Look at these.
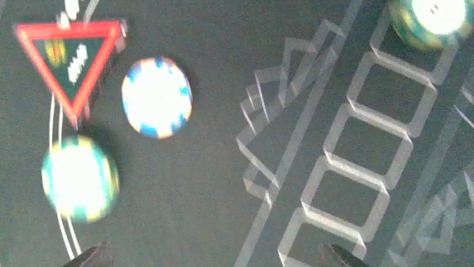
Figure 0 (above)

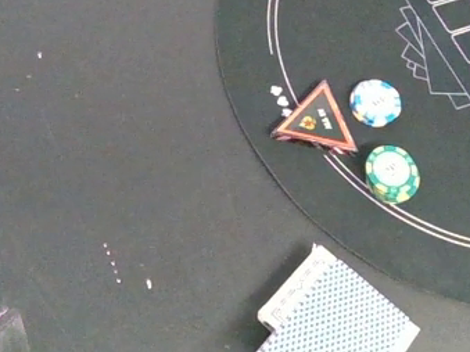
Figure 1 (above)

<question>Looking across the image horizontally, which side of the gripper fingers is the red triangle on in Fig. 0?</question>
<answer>left</answer>
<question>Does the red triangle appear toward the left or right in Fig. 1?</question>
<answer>right</answer>
